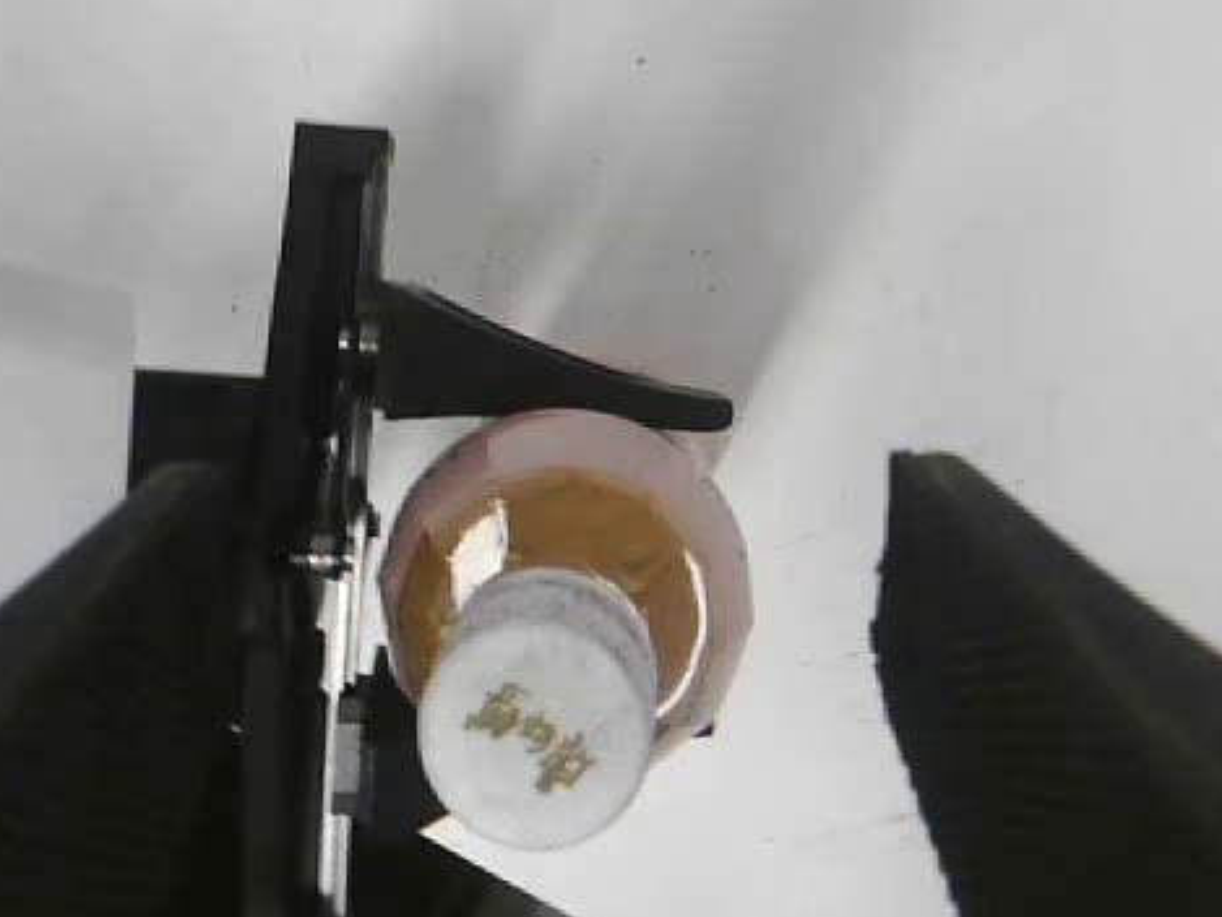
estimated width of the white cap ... 2.8cm
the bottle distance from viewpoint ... 16.2cm
